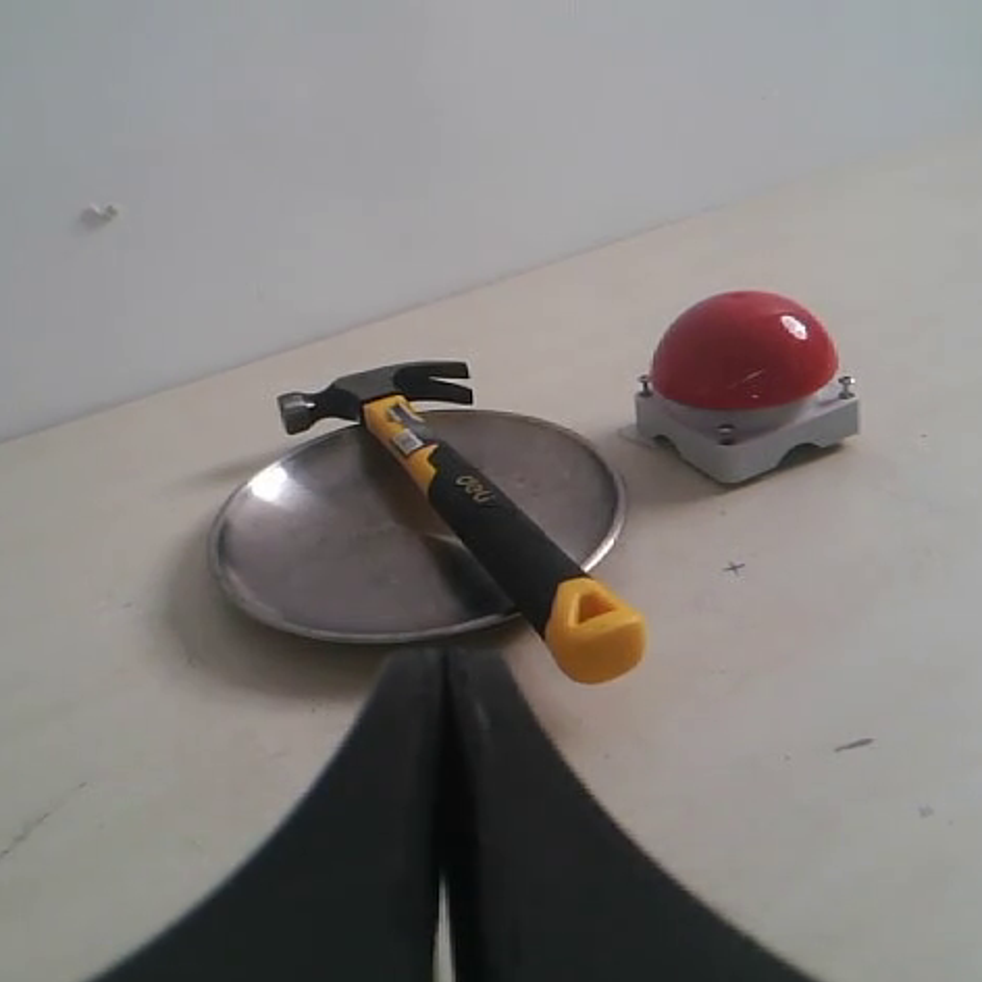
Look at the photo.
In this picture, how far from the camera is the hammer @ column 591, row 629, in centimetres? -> about 35.9 centimetres
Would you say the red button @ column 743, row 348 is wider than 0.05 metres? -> yes
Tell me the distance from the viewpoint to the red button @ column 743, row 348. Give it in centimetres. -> about 50.7 centimetres
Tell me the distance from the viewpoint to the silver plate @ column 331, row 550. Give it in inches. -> about 19.9 inches
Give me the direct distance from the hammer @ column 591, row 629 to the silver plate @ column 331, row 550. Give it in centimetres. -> about 18.3 centimetres
